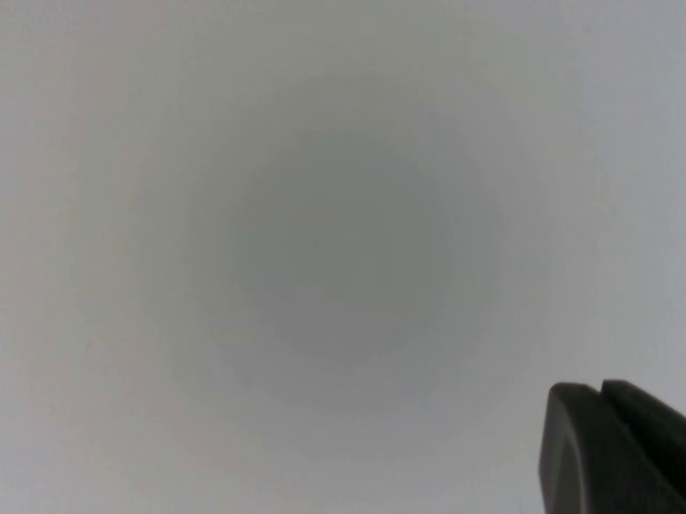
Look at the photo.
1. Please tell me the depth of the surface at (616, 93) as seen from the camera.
0.39 m
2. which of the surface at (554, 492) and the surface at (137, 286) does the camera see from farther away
the surface at (137, 286)
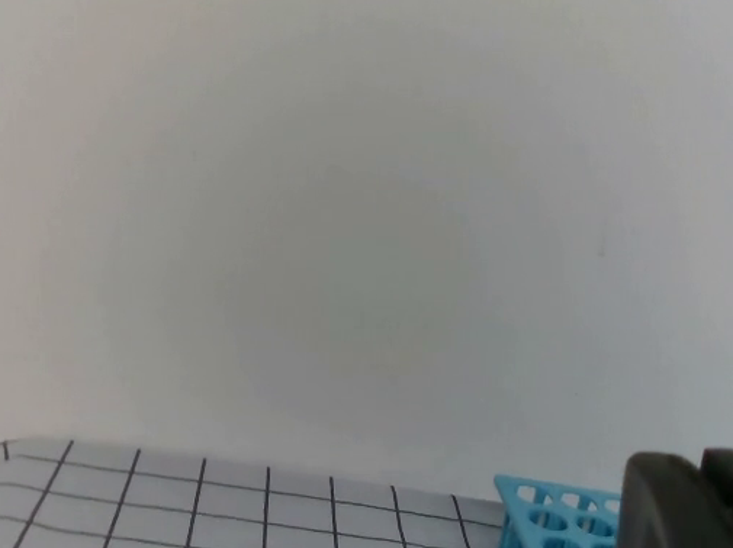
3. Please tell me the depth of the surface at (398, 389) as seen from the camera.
0.68 m
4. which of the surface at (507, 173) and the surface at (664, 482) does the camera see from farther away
the surface at (507, 173)
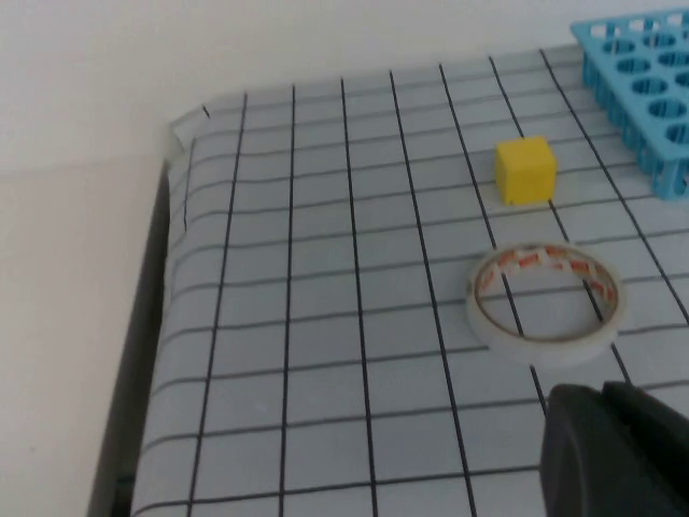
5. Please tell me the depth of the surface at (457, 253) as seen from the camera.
0.48 m
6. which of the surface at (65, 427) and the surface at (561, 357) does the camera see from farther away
the surface at (65, 427)
